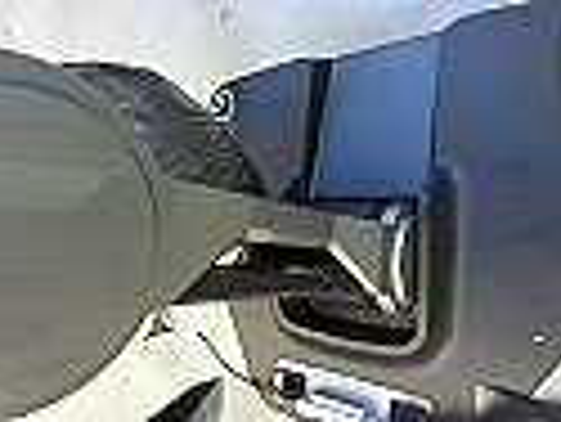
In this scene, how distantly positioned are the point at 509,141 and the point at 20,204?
424mm

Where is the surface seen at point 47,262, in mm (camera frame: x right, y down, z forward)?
(-96, 21, 170)

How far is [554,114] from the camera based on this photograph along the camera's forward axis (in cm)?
38.9

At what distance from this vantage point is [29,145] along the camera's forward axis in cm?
16.2

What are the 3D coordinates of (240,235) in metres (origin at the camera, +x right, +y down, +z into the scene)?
(-0.025, 0.016, 0.258)

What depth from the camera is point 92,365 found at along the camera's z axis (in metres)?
0.19

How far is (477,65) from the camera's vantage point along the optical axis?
1.406ft

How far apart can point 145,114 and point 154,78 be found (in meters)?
0.06

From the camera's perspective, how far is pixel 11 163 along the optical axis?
15.9 cm

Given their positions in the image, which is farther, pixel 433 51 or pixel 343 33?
pixel 343 33

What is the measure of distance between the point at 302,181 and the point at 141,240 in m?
0.40

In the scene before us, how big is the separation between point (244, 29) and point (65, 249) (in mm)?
962

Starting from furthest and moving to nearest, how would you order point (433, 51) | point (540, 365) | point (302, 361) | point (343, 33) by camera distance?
point (343, 33) > point (302, 361) > point (433, 51) > point (540, 365)

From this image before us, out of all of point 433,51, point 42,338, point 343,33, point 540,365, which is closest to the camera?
point 42,338

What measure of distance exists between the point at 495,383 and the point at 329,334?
20.0cm

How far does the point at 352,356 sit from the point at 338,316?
0.06 m

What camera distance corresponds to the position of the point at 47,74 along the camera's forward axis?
175mm

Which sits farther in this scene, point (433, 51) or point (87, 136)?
point (433, 51)

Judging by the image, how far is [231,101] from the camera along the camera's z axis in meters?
0.66

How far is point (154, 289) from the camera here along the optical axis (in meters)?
0.21

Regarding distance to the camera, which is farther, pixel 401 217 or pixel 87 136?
pixel 401 217

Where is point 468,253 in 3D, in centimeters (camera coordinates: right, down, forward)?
(19.9, 4.5, 42.1)

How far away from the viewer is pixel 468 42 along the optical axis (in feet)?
1.43
